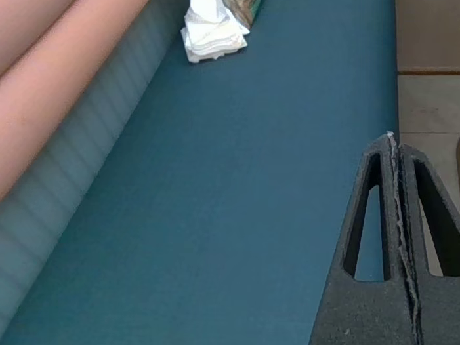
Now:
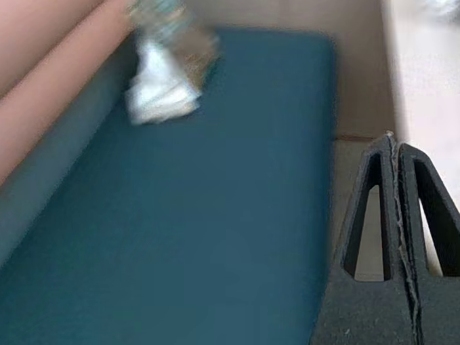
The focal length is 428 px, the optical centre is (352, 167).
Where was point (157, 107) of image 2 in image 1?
[210, 42]
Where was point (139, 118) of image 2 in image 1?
[195, 54]
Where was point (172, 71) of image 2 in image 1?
[219, 5]
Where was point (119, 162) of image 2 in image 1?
[175, 104]
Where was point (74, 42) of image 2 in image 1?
out of view
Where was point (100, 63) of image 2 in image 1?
[145, 0]
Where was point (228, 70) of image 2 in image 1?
[278, 3]
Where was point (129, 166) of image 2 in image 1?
[185, 107]
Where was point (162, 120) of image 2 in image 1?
[218, 55]
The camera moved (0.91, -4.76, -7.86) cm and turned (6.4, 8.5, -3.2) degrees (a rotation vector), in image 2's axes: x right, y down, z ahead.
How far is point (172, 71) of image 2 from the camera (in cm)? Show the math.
Same point in image 1: (219, 5)
Lens distortion: small
Corrected for the turn = (219, 5) rotated by (-6.4, -8.5, 3.2) degrees = (160, 41)
Shift in y = 41 - 71 = -30 px
Pixels from centre = 41 - 167 = -126 px
Depth = (focal length * move down - pixels from centre * move ahead) / shift = (428 * (-4.76) - (-126) * (-7.86)) / (-30) = (-2037.28 - 990.36) / (-30) = -3027.64 / (-30) = 100.9 cm
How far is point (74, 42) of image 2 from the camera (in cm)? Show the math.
Same point in image 1: out of view, so can't triangulate
Depth by eye: about 77.6 cm
